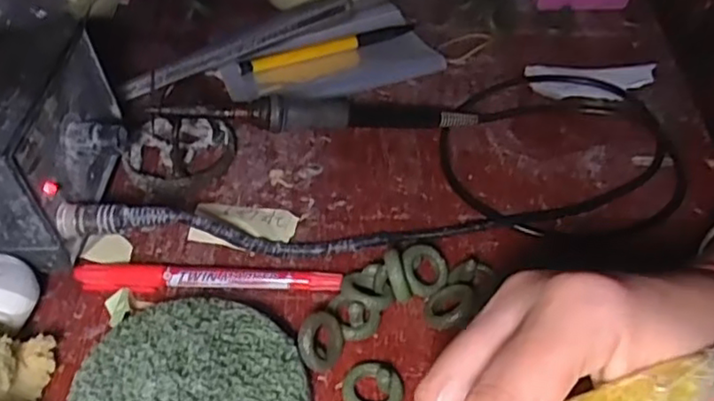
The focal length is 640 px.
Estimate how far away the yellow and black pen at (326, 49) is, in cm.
47.3
